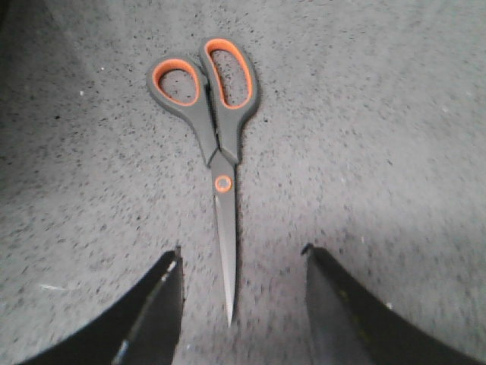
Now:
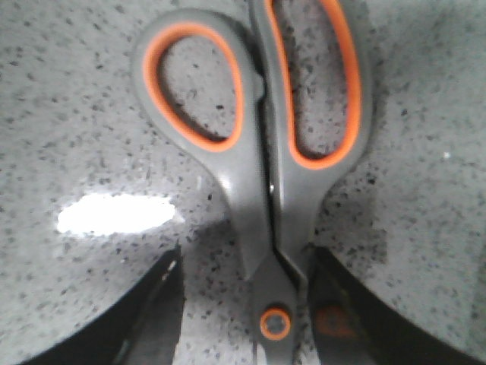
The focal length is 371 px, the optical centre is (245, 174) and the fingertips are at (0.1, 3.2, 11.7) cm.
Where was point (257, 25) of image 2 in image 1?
[203, 60]
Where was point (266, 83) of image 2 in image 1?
[209, 80]
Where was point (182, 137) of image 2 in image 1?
[170, 101]
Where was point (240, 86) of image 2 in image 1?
[196, 80]
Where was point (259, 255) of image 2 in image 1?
[211, 148]
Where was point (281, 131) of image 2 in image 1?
[217, 97]
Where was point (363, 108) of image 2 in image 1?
[253, 82]
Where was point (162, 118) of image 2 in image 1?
[161, 95]
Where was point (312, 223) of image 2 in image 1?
[237, 135]
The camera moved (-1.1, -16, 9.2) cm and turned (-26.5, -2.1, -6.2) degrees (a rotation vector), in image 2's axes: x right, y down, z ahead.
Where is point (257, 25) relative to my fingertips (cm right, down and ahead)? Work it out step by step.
In image 1: (203, 60)
Lens distortion: small
With the camera's turn undone = (203, 60) rotated by (26.5, 2.1, 6.2) degrees = (234, -183)
Parallax in y = -183 − 25 = -208 px
Pixels from centre = -183 − 174 = -357 px
Depth = (focal length × move down − pixels from centre × move ahead) / parallax = (371 × (-16) − (-357) × 9.2) / (-208) = (-5936 − (-3284.4)) / (-208) = -2651.6 / (-208) = 12.7 cm
Right of the camera = (x − centre x) × depth / focal length = (257 − 245) × 12.7 / 371 = 0.4 cm
Down from the camera = (y − centre y) × depth / focal length = (25 − 174) × 12.7 / 371 = -5.1 cm
From the fingertips = (right, down, depth) − fingertips = (0.4, -5.1, 12.7) − (0.1, 3.2, 11.7) = (0.3, -8.3, 1.0) cm
Is that point where the fingertips would close? no
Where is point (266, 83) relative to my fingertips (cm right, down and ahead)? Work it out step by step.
In image 1: (209, 80)
Lens distortion: small
With the camera's turn undone = (209, 80) rotated by (26.5, 2.1, 6.2) degrees = (239, -148)
Parallax in y = -148 − 83 = -231 px
Pixels from centre = -148 − 174 = -322 px
Depth = (focal length × move down − pixels from centre × move ahead) / parallax = (371 × (-16) − (-322) × 9.2) / (-231) = (-5936 − (-2962.4)) / (-231) = -2973.6 / (-231) = 12.9 cm
Right of the camera = (x − centre x) × depth / focal length = (266 − 245) × 12.9 / 371 = 0.7 cm
Down from the camera = (y − centre y) × depth / focal length = (83 − 174) × 12.9 / 371 = -3.2 cm
From the fingertips = (right, down, depth) − fingertips = (0.7, -3.2, 12.9) − (0.1, 3.2, 11.7) = (0.6, -6.4, 1.2) cm
Is that point where the fingertips would close? no
